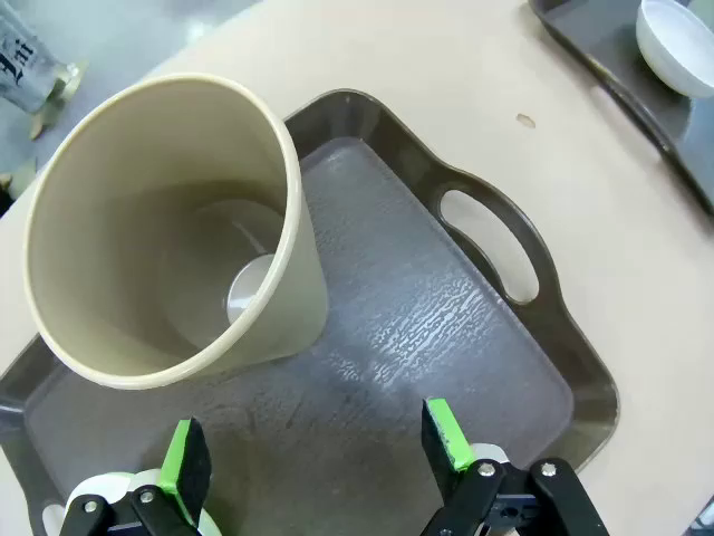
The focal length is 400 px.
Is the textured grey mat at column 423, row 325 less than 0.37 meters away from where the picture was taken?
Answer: Yes.
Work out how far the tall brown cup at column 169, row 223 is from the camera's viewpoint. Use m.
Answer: 0.174 meters.
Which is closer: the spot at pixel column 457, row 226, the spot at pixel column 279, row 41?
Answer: The spot at pixel column 457, row 226.
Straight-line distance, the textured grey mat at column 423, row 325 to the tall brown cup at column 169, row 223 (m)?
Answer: 0.155 meters.
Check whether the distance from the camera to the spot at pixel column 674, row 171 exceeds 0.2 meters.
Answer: Yes.
